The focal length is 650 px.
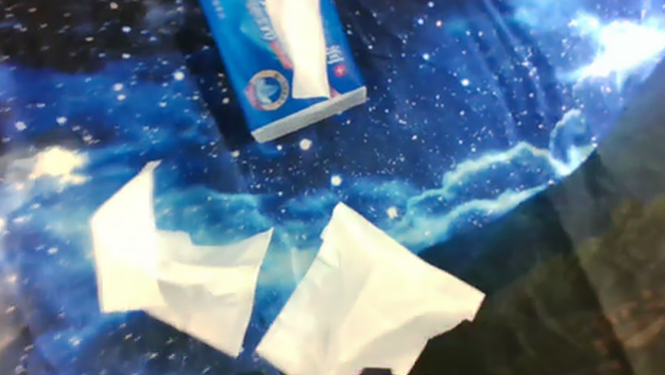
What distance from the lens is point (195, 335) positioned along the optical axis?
1.674 feet

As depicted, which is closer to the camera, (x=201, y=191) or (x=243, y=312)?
(x=243, y=312)

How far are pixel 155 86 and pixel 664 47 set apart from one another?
41.0 centimetres

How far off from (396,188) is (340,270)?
79 millimetres

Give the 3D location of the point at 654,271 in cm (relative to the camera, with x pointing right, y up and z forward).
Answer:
(25.0, -6.5, 51.4)

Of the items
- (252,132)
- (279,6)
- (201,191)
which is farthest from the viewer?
(201,191)

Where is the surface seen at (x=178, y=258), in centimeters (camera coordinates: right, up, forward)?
(-11.6, -5.3, 48.7)

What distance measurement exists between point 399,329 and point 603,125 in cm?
22.8

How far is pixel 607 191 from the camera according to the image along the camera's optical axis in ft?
1.709

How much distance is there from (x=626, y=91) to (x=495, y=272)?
0.178 m

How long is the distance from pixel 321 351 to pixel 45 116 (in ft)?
0.961

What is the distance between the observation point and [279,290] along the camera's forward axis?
0.514 metres

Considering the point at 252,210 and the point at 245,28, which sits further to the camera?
the point at 252,210

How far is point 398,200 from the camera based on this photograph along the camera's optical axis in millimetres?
521

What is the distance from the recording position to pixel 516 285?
0.513 metres

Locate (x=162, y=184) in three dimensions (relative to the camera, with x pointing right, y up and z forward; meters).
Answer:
(-0.137, 0.002, 0.524)

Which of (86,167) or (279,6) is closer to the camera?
(279,6)

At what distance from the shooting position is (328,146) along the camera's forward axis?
0.527 meters

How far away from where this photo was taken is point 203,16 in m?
0.539

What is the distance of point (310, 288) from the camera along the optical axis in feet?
1.685

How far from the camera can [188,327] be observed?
510 mm

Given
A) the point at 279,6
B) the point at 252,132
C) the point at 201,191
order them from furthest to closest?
the point at 201,191, the point at 252,132, the point at 279,6

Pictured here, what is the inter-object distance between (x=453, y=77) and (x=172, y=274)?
26.9 centimetres
